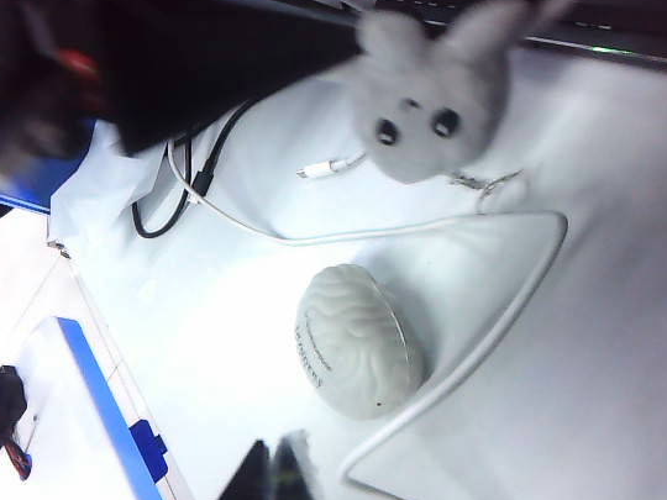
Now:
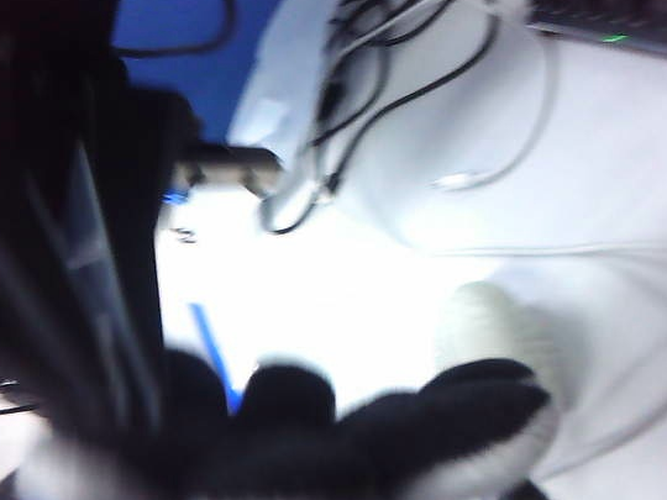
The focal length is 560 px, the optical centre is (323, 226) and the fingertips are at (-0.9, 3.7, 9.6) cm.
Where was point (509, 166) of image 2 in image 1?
[367, 151]
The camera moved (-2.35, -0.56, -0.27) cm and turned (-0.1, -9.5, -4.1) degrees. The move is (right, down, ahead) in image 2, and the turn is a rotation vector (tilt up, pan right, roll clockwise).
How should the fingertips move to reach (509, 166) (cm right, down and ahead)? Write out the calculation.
Match in image 1: (367, 151)
Lens distortion: small
With the camera's turn undone = (367, 151) rotated by (0.1, 9.5, 4.1) degrees = (468, 155)
Disparity in x = 468 − 509 = -41 px
Pixels from centre = 468 − 323 = 145 px
Depth = (focal length × move right − pixels from centre × move ahead) ÷ disparity = (560 × (-2.35) − 145 × (-0.27)) ÷ (-41) = (-1316 − (-39.15)) ÷ (-41) = -1276.85 ÷ (-41) = 31.1 cm
Right of the camera = (x − centre x) × depth ÷ focal length = (509 − 323) × 31.1 ÷ 560 = 10.3 cm
Down from the camera = (y − centre y) × depth ÷ focal length = (166 − 226) × 31.1 ÷ 560 = -3.3 cm
From the fingertips = (right, down, depth) − fingertips = (10.3, -3.3, 31.1) − (-0.9, 3.7, 9.6) = (11.2, -7.0, 21.5) cm
Between the fingers? no
